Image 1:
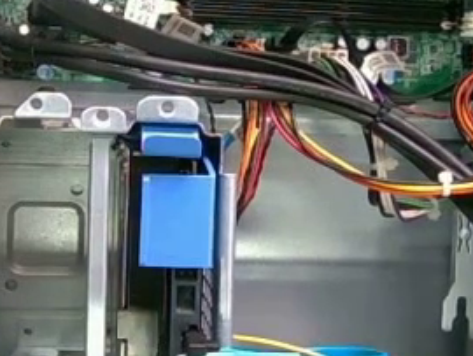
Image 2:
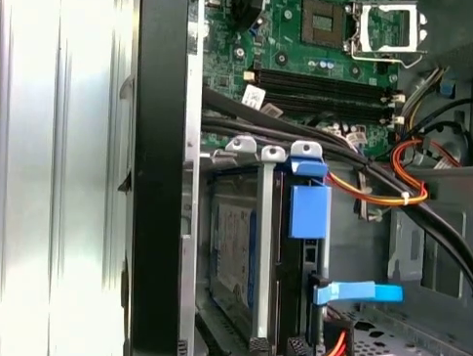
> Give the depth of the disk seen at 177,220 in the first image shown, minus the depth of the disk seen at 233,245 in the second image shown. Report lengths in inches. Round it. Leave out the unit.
-3
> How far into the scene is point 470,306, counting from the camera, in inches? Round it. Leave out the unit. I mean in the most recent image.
11
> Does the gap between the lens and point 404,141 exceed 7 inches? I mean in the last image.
Yep.
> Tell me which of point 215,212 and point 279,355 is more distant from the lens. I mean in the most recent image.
point 215,212
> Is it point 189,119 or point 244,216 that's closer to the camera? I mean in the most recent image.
point 189,119
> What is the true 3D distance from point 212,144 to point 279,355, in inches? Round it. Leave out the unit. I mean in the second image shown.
7
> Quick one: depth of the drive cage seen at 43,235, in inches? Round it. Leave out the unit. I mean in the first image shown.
13
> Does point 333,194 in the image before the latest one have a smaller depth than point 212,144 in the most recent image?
Nope.
